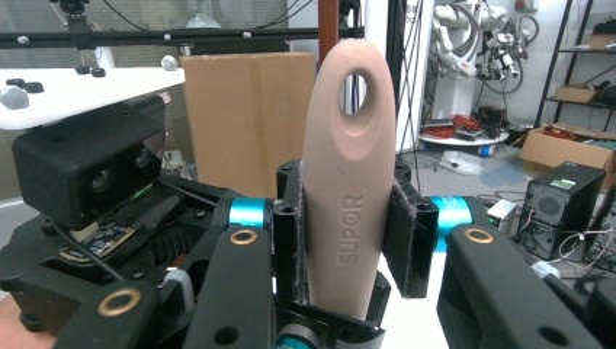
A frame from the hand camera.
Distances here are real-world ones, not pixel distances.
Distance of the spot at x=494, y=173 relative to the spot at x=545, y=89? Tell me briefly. Close to 2.9 ft.
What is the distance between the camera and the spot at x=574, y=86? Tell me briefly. Looks like 8.2 ft.
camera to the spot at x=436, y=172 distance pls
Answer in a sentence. Its depth is about 7.9 ft.
